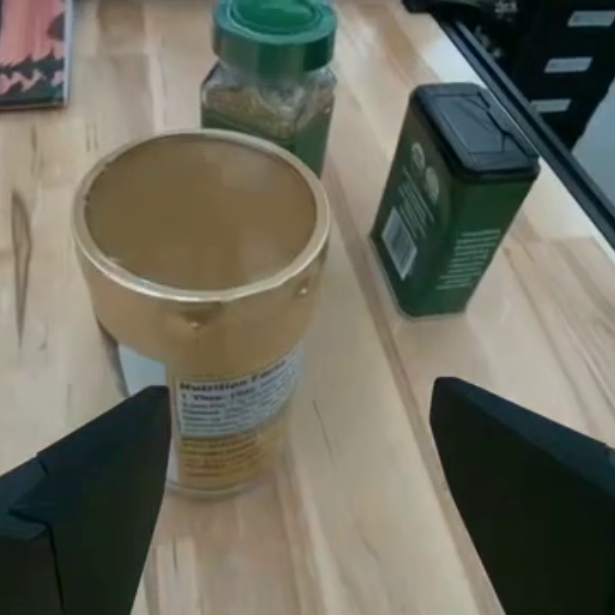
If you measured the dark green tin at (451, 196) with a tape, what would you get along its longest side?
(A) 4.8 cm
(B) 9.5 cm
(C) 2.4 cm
(B) 9.5 cm

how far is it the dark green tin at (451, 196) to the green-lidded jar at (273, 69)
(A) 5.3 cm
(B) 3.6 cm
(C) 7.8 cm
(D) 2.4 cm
(C) 7.8 cm

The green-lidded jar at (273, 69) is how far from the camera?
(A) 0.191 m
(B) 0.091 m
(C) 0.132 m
(A) 0.191 m

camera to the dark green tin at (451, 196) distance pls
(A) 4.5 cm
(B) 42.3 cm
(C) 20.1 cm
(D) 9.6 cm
(C) 20.1 cm

